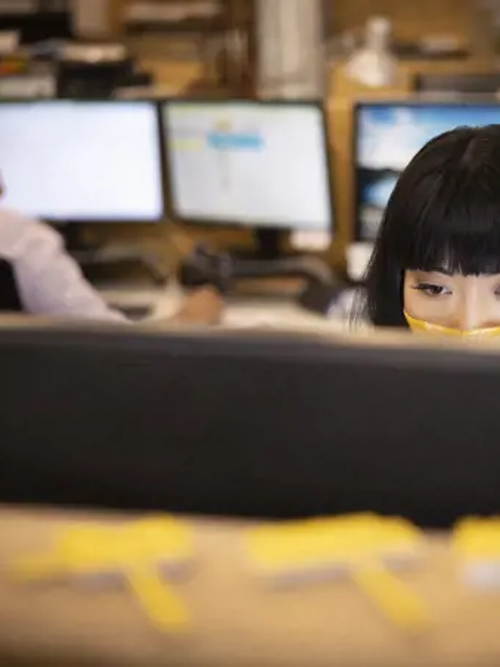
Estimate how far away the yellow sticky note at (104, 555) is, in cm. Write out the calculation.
Endpoints: (17, 559), (188, 622)
Real size ~ 10.4 cm
Size in the image = sqrt((188 - 17)**2 + (622 - 559)**2) = 182 px
Focal length ~ 1190 px
Distance from the camera = focal length * real size / size in the image = 1190 * 10.4 / 182 = 68.0 cm
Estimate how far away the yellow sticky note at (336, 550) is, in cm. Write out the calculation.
Endpoints: (244, 537), (427, 610)
Real size ~ 11.2 cm
Size in the image = sqrt((427 - 244)**2 + (610 - 537)**2) = 197 px
Distance from the camera = focal length * real size / size in the image = 1190 * 11.2 / 197 = 67.7 cm
